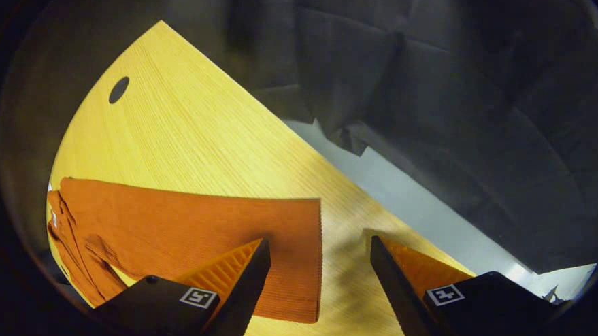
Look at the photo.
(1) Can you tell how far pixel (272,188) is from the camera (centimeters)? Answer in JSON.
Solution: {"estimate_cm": 18.4}
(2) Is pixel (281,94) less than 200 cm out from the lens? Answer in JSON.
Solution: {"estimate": true}
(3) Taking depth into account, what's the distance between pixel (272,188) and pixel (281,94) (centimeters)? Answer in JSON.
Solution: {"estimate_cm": 80.1}
